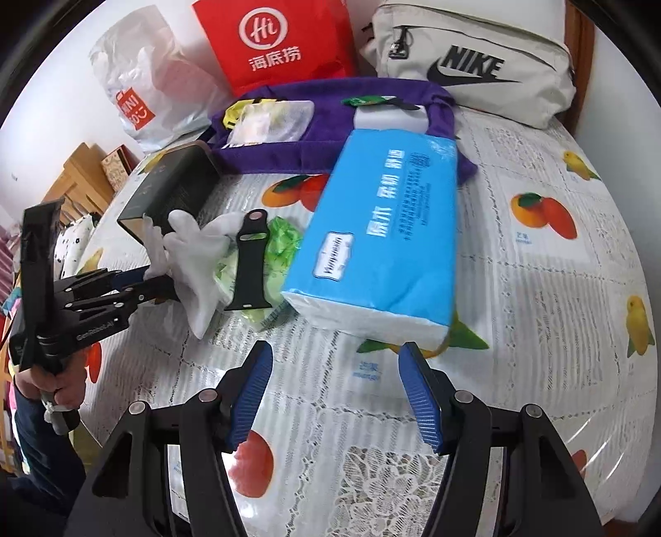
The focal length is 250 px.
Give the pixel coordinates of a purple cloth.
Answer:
(331, 136)

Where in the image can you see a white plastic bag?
(145, 83)

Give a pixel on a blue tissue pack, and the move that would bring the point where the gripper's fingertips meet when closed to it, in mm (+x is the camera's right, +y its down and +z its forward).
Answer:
(384, 231), offset (24, -62, 0)

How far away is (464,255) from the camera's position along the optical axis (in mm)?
178

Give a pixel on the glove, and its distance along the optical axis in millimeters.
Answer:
[194,256], 173 millimeters

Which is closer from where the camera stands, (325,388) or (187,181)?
(325,388)

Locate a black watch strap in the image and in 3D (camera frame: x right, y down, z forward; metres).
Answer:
(250, 264), at (-0.061, -0.012, 0.176)

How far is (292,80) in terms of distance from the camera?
0.332 metres

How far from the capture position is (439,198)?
0.133m

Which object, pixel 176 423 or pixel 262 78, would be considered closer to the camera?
pixel 176 423

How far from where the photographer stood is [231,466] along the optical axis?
13.4 cm

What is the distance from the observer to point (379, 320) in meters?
0.124

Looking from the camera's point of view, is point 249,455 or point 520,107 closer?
point 249,455

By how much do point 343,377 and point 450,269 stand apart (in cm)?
9.3

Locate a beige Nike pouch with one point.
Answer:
(475, 62)

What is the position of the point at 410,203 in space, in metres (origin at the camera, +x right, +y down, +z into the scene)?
(0.042, -0.044, 0.135)

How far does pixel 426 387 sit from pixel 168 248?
0.643 feet

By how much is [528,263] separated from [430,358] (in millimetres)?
116

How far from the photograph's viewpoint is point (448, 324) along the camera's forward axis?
10.8 cm

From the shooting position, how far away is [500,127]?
253 mm

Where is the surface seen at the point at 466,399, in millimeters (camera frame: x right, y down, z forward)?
(44, 40, 71)

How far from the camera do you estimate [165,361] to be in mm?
180

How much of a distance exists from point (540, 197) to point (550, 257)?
0.077 meters
